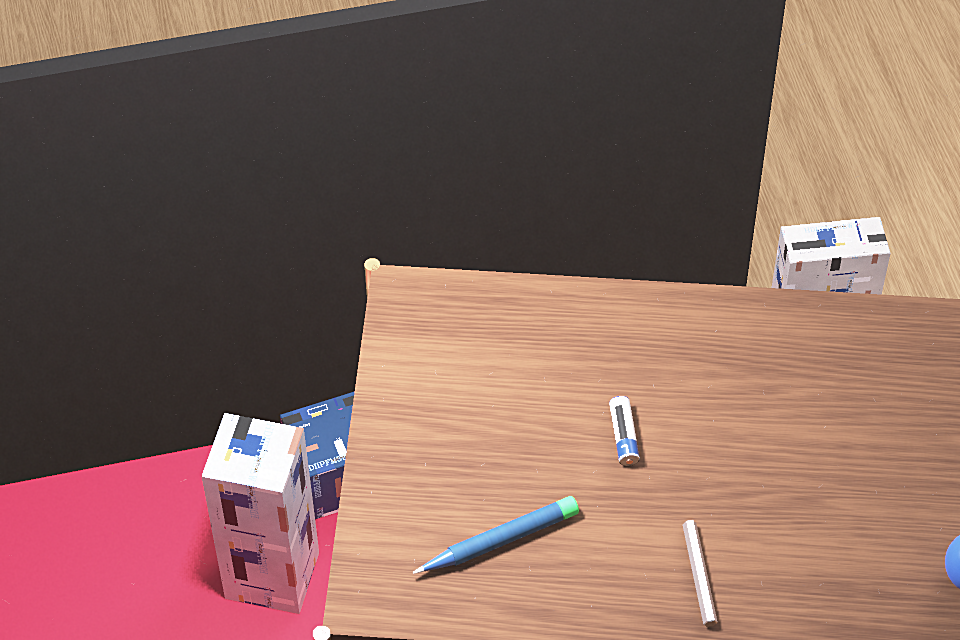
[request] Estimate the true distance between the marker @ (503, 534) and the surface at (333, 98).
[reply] About 2.7 feet apart.
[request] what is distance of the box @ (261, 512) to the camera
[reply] It's 6.1 feet away.
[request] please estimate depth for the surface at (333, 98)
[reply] The surface at (333, 98) sits about 7.5 feet away.
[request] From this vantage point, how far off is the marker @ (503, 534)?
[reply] About 5.1 feet.
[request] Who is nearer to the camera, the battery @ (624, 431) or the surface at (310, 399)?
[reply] The battery @ (624, 431) sits closer.
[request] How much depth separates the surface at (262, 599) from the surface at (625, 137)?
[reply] Around 1.5 feet, I think.
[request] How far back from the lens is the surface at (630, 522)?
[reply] 5.2 feet from the camera.
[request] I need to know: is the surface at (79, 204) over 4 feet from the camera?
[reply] yes
